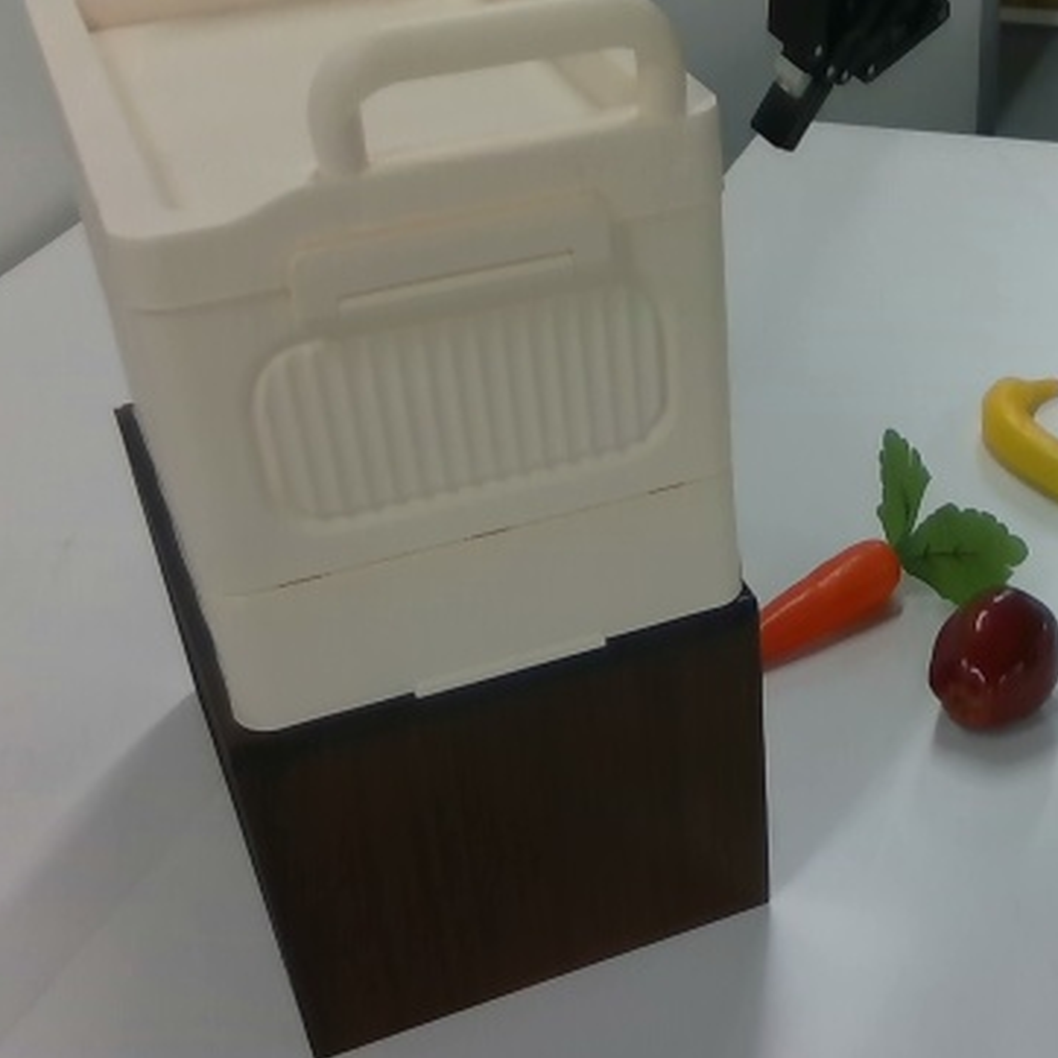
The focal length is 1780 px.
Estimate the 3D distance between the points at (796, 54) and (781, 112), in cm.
3.2
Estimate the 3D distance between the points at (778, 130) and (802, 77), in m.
0.03
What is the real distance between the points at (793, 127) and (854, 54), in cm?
4.4
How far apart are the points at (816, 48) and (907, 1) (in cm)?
5.3
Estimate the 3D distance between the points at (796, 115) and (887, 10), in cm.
6.3
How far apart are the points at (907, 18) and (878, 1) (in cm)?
5.0
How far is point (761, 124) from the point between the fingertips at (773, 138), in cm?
0.9
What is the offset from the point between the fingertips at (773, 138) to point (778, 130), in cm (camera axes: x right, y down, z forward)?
0.3, -0.1, -1.3
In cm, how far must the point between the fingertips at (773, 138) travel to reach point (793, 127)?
1.7
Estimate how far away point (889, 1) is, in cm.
83.0
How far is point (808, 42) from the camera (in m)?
0.81
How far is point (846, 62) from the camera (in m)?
0.84
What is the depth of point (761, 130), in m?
0.86
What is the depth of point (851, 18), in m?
0.82
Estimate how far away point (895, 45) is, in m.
0.86
